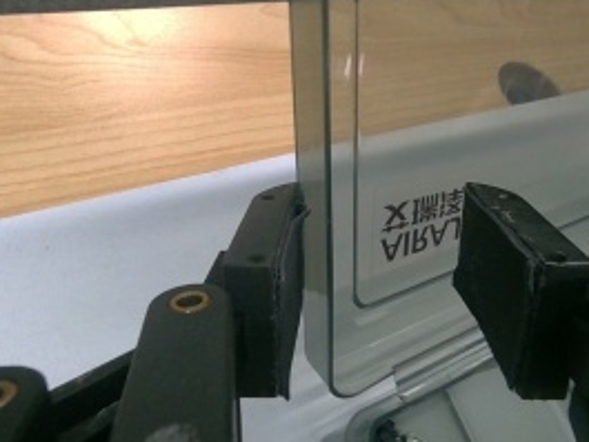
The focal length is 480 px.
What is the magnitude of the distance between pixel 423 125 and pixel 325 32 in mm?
37

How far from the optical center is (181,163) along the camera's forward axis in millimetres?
192

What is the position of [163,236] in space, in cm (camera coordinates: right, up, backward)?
(-4.1, -0.5, -15.5)

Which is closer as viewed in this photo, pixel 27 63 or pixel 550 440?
pixel 550 440

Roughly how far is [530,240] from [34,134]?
172 millimetres

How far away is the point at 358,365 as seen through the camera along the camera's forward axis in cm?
12.4

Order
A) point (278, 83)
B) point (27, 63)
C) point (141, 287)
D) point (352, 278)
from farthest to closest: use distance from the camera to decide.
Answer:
point (278, 83) → point (27, 63) → point (141, 287) → point (352, 278)

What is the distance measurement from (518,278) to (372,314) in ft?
0.181

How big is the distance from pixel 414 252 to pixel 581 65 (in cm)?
8.5

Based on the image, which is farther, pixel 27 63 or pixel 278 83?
pixel 278 83

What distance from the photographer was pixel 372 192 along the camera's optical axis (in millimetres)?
114

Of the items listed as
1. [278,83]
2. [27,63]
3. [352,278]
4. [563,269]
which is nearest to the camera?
[563,269]

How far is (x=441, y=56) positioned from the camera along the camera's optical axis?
112 mm

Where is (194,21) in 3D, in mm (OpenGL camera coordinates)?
(-46, 94, -230)

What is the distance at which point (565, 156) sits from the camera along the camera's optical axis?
0.521 ft

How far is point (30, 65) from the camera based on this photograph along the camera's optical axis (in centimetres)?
19.5

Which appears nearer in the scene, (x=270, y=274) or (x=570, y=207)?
(x=270, y=274)

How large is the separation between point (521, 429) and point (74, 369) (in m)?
0.137

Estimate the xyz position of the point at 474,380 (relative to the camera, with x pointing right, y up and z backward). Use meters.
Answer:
(0.060, -0.054, -0.157)

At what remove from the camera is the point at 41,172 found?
0.176 m

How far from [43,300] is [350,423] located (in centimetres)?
9.3

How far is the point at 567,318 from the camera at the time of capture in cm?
7.2

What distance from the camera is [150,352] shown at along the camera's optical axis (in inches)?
2.48
